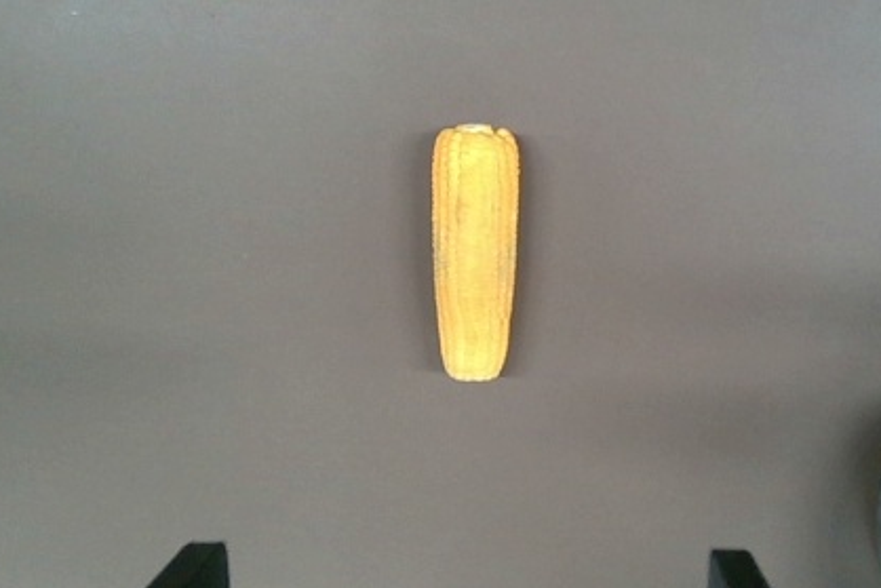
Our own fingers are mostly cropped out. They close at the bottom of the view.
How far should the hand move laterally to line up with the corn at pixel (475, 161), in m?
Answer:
Left by 0.017 m.
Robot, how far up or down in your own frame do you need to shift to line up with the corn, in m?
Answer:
Up by 0.086 m.
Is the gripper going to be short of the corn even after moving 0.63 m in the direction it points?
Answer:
No.
